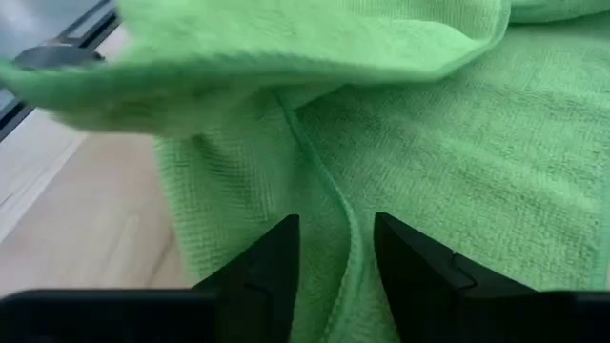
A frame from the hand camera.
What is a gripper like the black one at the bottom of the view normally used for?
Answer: It is used for grasping and holding objects so they can be moved.
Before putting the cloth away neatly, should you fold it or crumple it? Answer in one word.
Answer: Fold
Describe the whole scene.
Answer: A green, textured cloth with raised edges lies in loose folds and fills most of the view. Two black gripper fingers reach in from the bottom, on either side of one of the cloth's edges. A pale wood-like surface shows at the left, with a blurry dark and grey area in the upper left corner.
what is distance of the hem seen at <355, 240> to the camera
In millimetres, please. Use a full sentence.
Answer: From the look of it, the hem seen at <355, 240> is 109 mm from the camera.
